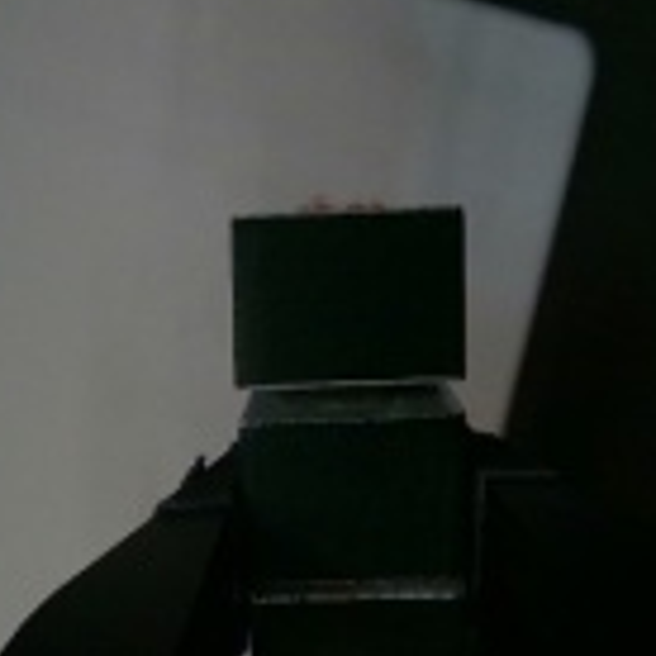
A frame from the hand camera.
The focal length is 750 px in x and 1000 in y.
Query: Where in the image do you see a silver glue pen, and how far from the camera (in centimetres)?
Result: There isn't a silver glue pen in this view.
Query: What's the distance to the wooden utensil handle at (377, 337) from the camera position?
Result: The camera can't see the wooden utensil handle from here.
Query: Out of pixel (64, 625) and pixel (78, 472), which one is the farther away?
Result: Pixel (78, 472)
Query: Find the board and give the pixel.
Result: (83, 197)
